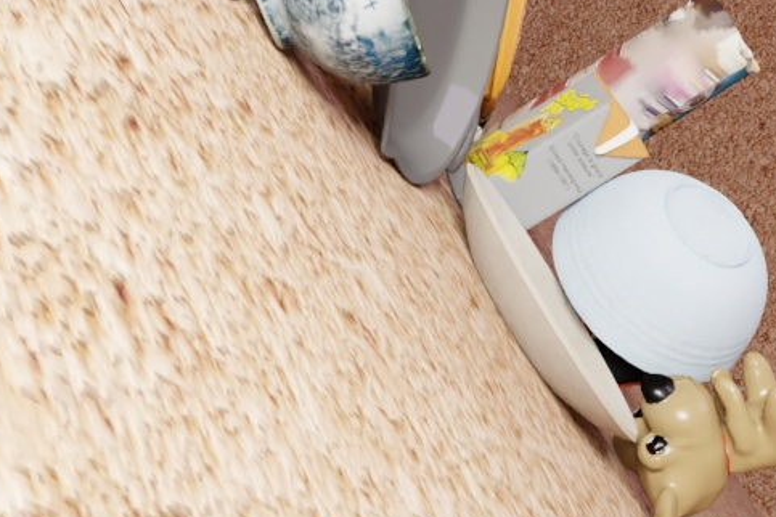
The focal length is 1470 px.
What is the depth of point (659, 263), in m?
0.928
